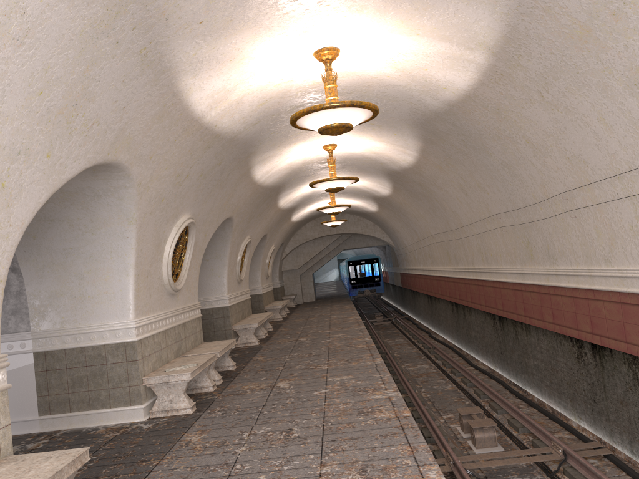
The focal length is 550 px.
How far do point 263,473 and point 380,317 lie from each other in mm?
21068

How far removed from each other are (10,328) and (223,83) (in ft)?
13.2

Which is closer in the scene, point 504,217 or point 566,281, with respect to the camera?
point 566,281

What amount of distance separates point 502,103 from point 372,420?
12.7 feet

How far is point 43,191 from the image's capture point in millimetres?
4405

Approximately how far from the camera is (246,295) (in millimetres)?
15390

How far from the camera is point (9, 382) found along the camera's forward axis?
22.3ft

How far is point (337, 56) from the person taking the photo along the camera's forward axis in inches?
245

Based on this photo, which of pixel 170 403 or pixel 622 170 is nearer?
pixel 622 170

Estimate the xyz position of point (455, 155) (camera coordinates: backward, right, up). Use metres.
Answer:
(-9.24, 2.27, 1.40)

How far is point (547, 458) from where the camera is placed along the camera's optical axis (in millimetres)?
6511

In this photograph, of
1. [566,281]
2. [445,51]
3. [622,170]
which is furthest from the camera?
[566,281]

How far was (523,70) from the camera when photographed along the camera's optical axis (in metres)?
5.51

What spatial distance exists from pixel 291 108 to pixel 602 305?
15.8ft

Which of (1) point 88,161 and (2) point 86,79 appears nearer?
(2) point 86,79

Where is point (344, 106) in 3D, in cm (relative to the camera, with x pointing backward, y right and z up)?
(-574, 26, 138)

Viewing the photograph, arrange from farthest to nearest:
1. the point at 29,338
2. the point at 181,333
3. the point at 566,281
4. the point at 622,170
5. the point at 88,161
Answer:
the point at 181,333, the point at 566,281, the point at 29,338, the point at 622,170, the point at 88,161

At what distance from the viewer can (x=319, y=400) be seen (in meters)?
6.76

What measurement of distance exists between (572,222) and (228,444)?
480 centimetres

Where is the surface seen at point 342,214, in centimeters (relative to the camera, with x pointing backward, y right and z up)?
(-2540, 107, 116)

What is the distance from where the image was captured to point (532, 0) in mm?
4435

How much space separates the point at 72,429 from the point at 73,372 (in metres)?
0.68

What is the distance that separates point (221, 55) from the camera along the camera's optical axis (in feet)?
17.7
